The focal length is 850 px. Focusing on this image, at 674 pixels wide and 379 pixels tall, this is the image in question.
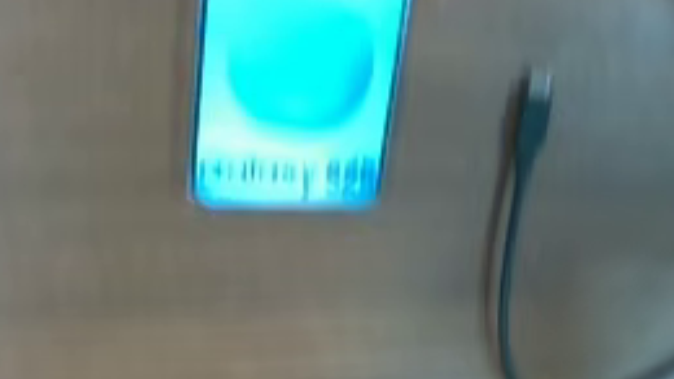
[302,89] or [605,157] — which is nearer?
[302,89]

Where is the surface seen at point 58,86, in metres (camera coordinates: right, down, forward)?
(-0.089, -0.033, 0.275)

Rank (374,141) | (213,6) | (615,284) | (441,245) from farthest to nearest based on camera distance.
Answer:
(615,284), (441,245), (374,141), (213,6)

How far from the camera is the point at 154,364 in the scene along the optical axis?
0.318 meters

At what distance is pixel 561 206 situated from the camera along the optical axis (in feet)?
1.135

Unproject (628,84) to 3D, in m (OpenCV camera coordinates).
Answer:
(0.118, -0.042, 0.336)

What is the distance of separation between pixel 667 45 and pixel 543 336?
0.134 meters

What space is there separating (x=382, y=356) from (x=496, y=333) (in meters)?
0.052

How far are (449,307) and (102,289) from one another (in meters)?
0.138

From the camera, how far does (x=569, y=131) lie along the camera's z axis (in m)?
0.335

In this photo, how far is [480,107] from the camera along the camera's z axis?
1.049 feet

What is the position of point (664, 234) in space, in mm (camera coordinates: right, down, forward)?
(147, 20, 368)

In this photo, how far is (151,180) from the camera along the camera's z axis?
294 millimetres

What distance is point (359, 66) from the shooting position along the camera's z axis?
0.292m

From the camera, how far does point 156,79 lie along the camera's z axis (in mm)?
283

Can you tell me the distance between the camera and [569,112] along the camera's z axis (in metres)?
0.332

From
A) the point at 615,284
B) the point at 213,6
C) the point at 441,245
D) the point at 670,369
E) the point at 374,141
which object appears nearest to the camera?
the point at 213,6

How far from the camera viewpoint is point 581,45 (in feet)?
1.061

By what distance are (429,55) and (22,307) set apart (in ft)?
0.554

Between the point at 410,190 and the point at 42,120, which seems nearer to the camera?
the point at 42,120

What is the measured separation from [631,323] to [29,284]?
25.8 centimetres

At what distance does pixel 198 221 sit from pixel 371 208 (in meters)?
0.065

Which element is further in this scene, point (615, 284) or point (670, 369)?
point (670, 369)
